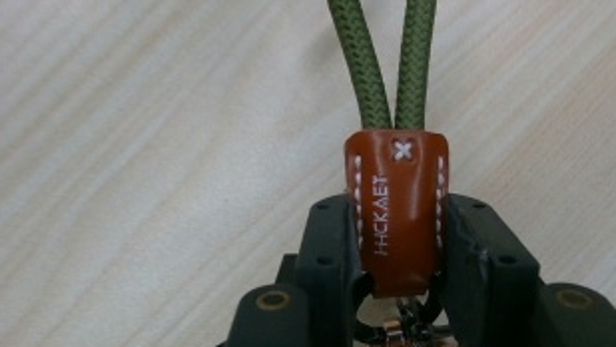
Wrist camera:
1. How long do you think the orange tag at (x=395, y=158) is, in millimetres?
35 mm
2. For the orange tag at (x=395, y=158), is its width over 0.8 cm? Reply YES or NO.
YES
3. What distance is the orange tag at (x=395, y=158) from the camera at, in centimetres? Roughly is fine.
9 cm
